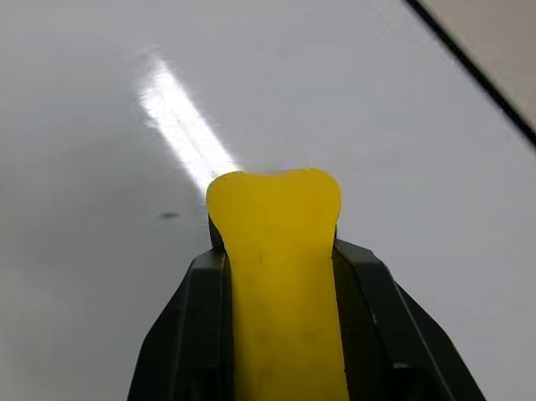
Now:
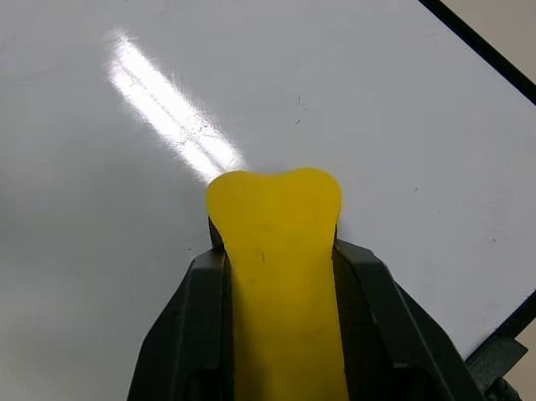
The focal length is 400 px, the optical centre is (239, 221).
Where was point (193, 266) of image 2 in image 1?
on the gripper
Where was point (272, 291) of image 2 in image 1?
moved
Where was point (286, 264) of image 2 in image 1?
moved
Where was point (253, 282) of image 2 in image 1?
moved
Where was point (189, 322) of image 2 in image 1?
on the gripper
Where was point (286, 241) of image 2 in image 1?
moved
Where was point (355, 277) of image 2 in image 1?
on the gripper
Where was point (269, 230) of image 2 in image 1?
moved
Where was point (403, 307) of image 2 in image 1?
on the gripper
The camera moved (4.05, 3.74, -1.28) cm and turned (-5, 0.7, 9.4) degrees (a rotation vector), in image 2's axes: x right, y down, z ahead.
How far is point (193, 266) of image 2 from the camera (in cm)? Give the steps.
Match in image 1: it moves with the camera, so can't triangulate
Estimated depth ~ 8.7 cm
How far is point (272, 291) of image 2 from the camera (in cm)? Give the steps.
Match in image 1: it moved, so can't triangulate
Estimated depth ~ 9.0 cm
